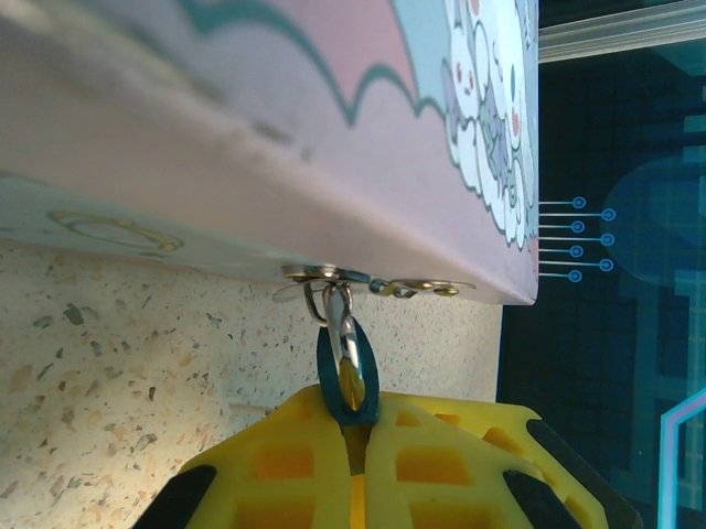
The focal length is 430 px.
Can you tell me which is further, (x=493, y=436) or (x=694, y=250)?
(x=694, y=250)

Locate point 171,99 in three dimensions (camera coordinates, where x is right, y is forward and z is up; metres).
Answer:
(-0.012, 0.029, 0.011)

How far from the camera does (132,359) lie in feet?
0.338

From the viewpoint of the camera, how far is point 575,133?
0.651m

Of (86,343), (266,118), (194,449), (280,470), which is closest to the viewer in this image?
(266,118)

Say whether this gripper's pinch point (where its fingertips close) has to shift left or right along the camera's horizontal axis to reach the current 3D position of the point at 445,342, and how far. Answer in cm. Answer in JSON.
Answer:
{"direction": "right", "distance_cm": 7.3}

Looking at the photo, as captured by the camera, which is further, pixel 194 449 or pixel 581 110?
pixel 581 110

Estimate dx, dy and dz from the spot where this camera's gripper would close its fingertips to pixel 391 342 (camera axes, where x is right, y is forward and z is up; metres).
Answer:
(0.021, 0.153, -0.011)

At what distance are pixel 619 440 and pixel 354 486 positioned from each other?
647 mm

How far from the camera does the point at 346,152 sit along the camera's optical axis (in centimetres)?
4.3

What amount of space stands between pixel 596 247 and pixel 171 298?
64.3 cm

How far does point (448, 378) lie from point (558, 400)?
339mm

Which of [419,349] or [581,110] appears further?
[581,110]

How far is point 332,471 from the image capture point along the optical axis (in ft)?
0.203

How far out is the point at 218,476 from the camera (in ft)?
0.198

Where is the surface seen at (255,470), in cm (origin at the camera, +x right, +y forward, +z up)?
(-1.5, 6.4, -3.1)

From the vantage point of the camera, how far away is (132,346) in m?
0.103

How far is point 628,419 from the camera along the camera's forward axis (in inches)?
22.38

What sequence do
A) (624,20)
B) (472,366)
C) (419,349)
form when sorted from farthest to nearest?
(624,20) → (472,366) → (419,349)

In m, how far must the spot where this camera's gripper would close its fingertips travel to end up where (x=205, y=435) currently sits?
0.057

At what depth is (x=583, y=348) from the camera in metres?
0.604

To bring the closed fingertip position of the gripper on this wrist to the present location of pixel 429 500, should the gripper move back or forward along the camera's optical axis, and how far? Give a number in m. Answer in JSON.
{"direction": "back", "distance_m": 0.036}

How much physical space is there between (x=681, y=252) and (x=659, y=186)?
0.096m

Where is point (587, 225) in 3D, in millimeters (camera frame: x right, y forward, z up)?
(344, 625, 57)

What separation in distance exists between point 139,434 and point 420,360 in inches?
8.50

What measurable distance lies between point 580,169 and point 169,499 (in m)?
0.712

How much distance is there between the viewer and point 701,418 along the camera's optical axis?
1.755 ft
